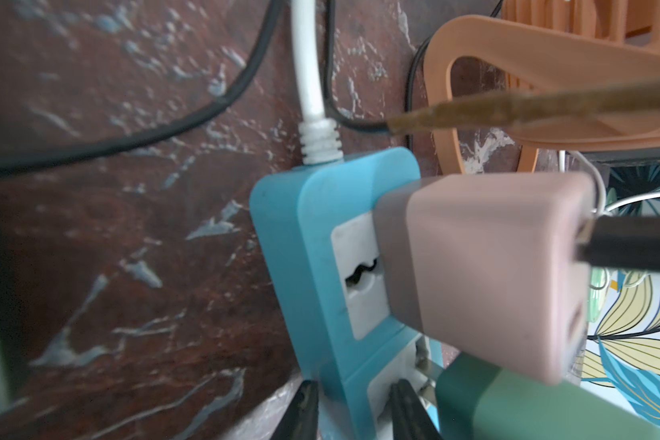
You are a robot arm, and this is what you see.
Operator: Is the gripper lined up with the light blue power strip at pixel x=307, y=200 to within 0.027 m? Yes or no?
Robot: No.
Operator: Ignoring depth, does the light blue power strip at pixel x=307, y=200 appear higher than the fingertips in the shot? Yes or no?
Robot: Yes.
